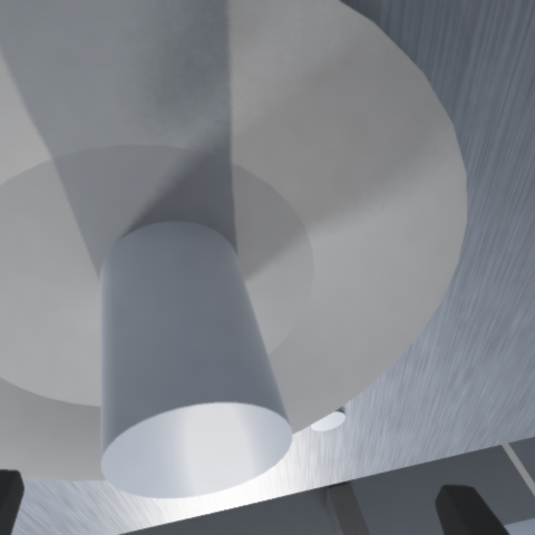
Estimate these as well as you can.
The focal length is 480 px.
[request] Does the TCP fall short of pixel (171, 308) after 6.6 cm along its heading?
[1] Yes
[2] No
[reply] [2] No
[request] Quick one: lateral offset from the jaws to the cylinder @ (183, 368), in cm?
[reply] left: 1.0 cm
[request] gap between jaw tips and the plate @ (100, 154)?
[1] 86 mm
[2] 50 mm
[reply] [1] 86 mm
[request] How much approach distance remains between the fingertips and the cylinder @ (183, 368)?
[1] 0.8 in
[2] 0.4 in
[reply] [2] 0.4 in
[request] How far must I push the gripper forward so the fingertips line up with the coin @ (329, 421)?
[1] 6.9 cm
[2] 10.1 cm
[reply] [2] 10.1 cm
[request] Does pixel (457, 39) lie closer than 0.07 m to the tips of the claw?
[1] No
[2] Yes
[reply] [1] No
